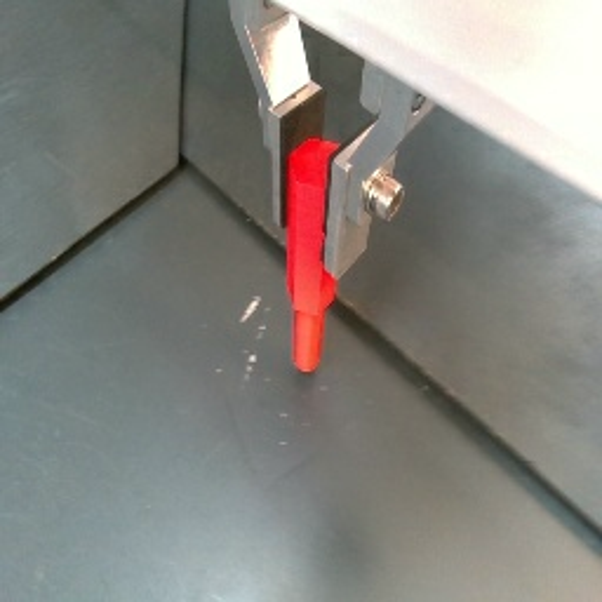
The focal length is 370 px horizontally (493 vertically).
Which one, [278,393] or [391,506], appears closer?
[391,506]

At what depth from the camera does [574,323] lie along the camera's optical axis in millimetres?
172

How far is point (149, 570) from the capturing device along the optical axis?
16.6cm

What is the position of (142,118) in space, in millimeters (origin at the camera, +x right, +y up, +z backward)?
(-115, 106, -278)

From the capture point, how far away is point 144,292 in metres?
0.241

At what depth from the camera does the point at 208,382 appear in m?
0.211

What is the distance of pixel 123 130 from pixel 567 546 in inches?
12.91

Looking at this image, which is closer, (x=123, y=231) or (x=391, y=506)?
(x=391, y=506)

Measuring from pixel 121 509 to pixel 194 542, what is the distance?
0.039 metres

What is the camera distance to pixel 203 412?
0.202 m

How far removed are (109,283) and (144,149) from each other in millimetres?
86

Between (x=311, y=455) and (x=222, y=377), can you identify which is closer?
(x=311, y=455)

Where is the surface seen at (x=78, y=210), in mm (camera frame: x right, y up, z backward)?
(-150, 49, -254)

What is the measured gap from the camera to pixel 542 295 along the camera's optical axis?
7.01 inches

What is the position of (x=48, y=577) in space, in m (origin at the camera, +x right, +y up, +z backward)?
(-0.111, -0.093, -0.165)

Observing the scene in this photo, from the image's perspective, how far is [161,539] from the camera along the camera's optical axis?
172 millimetres

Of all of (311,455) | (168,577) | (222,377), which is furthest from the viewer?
(222,377)

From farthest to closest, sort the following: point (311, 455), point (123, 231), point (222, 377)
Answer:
point (123, 231) > point (222, 377) > point (311, 455)

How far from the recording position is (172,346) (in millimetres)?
222

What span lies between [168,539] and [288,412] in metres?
0.075

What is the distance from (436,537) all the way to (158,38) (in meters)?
0.314

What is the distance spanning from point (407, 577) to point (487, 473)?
59mm

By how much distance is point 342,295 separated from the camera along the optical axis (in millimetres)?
228
